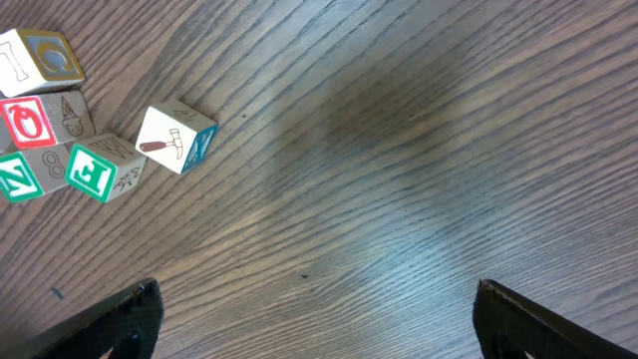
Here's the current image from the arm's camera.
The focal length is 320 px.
* **fingertips → the hammer block at column 177, row 131:** 12.9 centimetres
